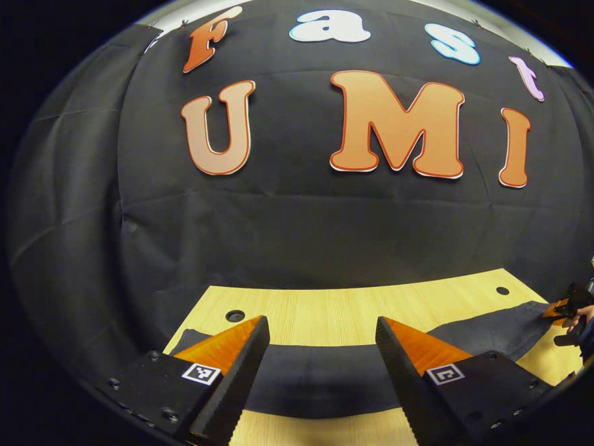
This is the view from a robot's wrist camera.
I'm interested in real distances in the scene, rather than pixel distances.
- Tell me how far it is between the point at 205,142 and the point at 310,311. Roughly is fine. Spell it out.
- sixty-two centimetres
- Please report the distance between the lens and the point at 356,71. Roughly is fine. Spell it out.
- forty centimetres
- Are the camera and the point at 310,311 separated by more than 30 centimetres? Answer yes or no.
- yes
